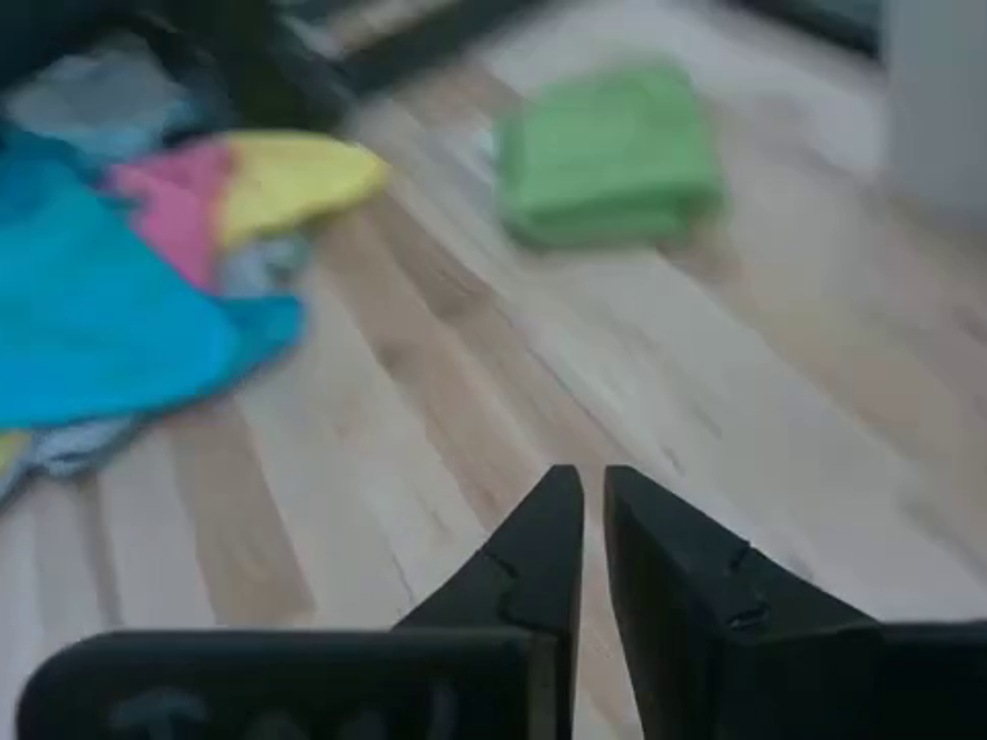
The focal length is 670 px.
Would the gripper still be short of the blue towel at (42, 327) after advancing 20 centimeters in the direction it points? Yes
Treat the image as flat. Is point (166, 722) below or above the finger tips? Below
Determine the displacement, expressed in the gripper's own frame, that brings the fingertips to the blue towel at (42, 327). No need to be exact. 0.32 meters to the left / 0.06 meters down / 0.30 meters forward
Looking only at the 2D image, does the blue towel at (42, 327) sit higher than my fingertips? Yes
